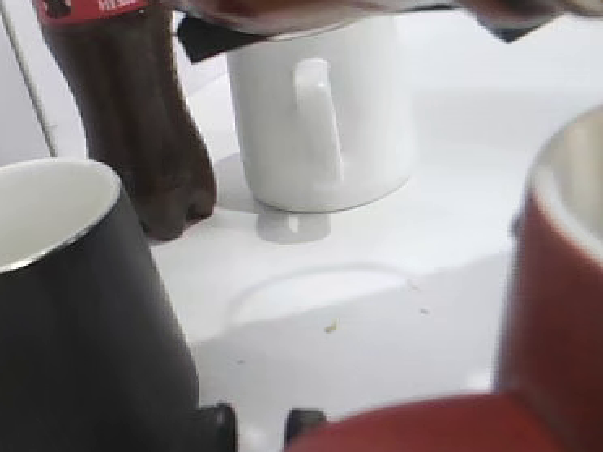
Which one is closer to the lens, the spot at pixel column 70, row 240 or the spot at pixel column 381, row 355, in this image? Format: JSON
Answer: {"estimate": "spot at pixel column 70, row 240"}
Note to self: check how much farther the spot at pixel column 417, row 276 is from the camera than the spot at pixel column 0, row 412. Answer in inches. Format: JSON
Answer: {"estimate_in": 4.2}
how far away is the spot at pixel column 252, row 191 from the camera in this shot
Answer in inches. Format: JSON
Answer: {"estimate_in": 16.1}
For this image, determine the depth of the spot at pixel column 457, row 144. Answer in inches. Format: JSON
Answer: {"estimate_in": 16.7}
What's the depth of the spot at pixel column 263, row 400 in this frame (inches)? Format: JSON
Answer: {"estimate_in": 10.7}
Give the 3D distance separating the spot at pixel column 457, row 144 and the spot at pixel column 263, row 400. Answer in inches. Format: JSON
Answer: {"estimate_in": 8.1}
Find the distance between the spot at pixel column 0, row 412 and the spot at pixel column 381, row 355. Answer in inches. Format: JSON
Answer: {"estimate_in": 5.1}
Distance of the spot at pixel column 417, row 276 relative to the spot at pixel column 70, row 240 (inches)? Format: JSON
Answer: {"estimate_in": 6.1}
